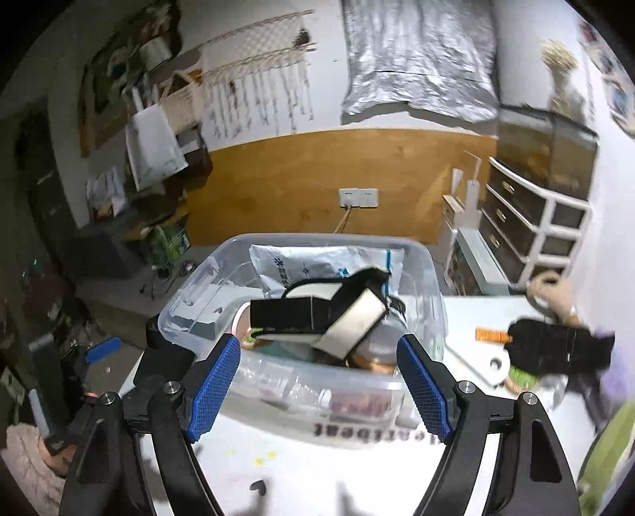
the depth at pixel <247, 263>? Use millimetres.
494
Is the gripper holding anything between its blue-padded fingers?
The gripper does not appear to be grasping anything, as its fingers are open and apart.
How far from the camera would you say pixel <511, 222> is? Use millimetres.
525
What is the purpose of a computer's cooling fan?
A cooling fan moves air through the computer to carry heat away from its components.
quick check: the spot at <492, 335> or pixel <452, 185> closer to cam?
spot at <492, 335>
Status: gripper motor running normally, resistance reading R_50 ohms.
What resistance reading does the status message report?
The status message reports a resistance reading of R_50 ohms.
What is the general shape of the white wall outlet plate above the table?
Rectangular
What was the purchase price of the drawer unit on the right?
The purchase price of the drawer unit cannot be determined from the photo.
